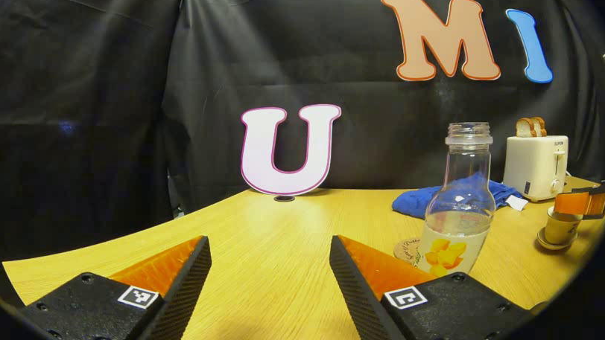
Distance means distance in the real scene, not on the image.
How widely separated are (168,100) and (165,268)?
0.787 metres

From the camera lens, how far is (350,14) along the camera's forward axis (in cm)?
58.9

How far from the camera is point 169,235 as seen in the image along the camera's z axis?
14.76 inches

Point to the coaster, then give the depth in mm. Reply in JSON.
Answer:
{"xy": [407, 249], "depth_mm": 319}

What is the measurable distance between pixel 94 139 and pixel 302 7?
820 millimetres

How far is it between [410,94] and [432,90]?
7.5cm

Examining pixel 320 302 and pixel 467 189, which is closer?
pixel 467 189

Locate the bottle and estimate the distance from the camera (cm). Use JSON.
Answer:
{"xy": [459, 199], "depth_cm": 14.9}

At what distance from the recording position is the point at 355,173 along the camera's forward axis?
0.756m

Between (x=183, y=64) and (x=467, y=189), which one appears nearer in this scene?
(x=467, y=189)

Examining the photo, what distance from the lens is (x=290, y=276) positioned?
28.5cm

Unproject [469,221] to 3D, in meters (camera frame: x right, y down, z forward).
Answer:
(0.119, 0.046, 0.137)

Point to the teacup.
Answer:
[556,230]

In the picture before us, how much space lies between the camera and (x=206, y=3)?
0.657m

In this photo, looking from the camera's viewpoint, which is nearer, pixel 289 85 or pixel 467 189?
pixel 467 189

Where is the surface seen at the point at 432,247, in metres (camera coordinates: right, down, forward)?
(0.103, 0.072, 0.160)

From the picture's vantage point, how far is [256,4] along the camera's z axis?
2.140ft

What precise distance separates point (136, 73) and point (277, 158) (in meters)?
0.578

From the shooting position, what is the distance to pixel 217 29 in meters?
0.690

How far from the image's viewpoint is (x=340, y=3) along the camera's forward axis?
583 millimetres
